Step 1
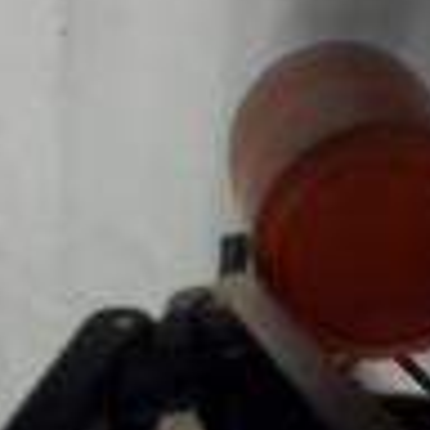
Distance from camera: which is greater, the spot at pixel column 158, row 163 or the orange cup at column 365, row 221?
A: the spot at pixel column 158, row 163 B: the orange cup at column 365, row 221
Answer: A: the spot at pixel column 158, row 163
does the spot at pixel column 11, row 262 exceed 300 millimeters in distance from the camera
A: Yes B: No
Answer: A: Yes
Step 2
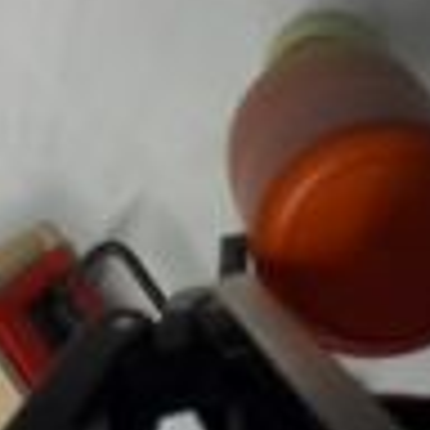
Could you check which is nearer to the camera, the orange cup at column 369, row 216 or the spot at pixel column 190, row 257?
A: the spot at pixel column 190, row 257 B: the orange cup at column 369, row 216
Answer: B: the orange cup at column 369, row 216
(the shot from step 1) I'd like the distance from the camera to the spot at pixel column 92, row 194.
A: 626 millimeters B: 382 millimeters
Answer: B: 382 millimeters
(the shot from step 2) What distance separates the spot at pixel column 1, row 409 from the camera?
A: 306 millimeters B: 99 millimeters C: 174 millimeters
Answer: A: 306 millimeters
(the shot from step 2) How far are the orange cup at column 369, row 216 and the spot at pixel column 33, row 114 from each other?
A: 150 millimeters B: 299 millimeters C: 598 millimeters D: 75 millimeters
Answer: B: 299 millimeters
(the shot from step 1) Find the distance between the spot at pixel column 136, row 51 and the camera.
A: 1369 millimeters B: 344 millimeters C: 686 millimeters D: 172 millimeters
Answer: B: 344 millimeters
